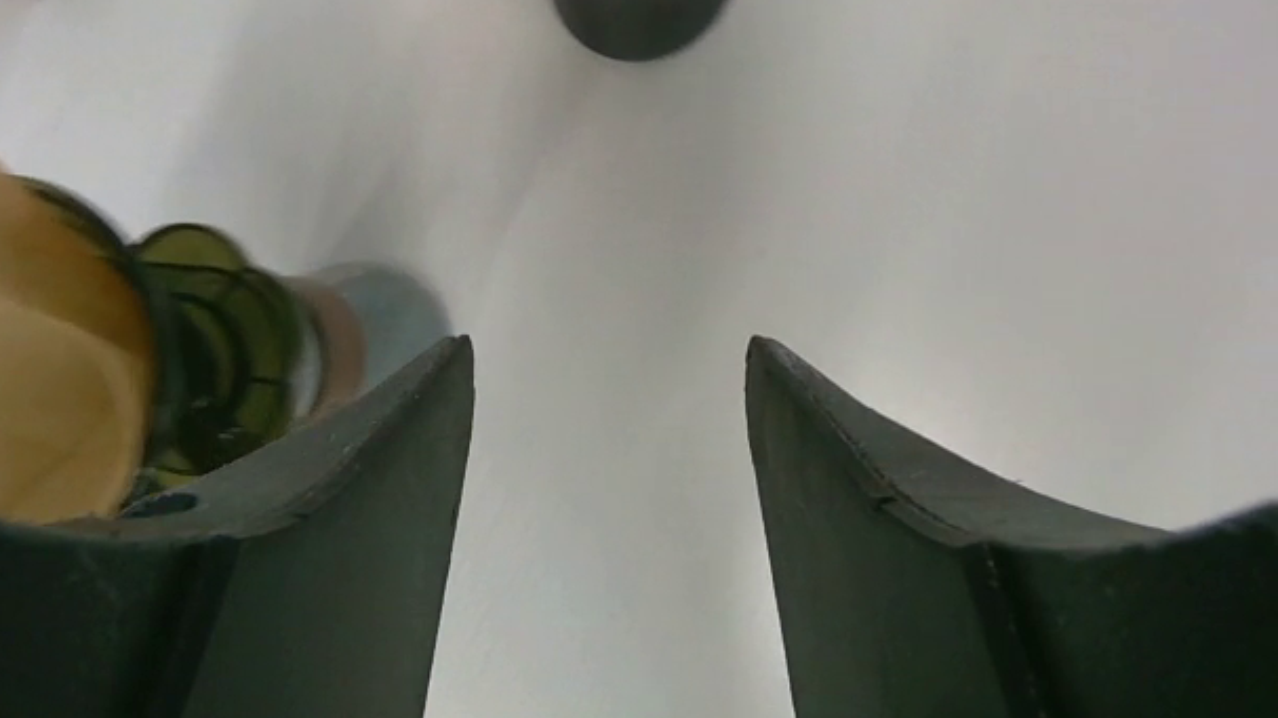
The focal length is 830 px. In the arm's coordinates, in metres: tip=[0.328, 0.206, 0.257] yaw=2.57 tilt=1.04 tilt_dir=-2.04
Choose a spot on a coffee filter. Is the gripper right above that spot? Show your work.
Coffee filter: pixel (15, 352)
Where the gripper would land: (698, 360)
Error right in the image ≈ -0.142 m
Error up in the image ≈ 0.000 m
Image right, in the arm's axes = (cos(yaw), sin(yaw)) = (cos(2.57), sin(2.57)) = (-0.841, 0.541)
Image up, in the arm's axes = (-sin(yaw), cos(yaw)) = (-0.541, -0.841)
Move = error right * image right + error up * image up = -0.142 * (-0.841, 0.541) + 0.000 * (-0.541, -0.841) = (0.119, -0.077) m
Target = tip + move = (0.328, 0.206) + (0.119, -0.077) = (0.447, 0.129) m
Distance to move = sqrt(0.119^2 + (-0.077)^2) = 0.142 m
Lined up (within 0.02 m)? 0.142 >= 0.02, so no
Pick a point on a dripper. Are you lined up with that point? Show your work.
Dripper: pixel (215, 342)
Where the gripper would land: (698, 360)
Error right in the image ≈ -0.139 m
Error up in the image ≈ 0.006 m
Image right, in the arm's axes = (cos(yaw), sin(yaw)) = (cos(2.57), sin(2.57)) = (-0.841, 0.541)
Image up, in the arm's axes = (-sin(yaw), cos(yaw)) = (-0.541, -0.841)
Move = error right * image right + error up * image up = -0.139 * (-0.841, 0.541) + 0.006 * (-0.541, -0.841) = (0.114, -0.080) m
Target = tip + move = (0.328, 0.206) + (0.114, -0.080) = (0.442, 0.126) m
Distance to move = sqrt(0.114^2 + (-0.080)^2) = 0.139 m
Lined up (within 0.02 m)? 0.139 >= 0.02, so no
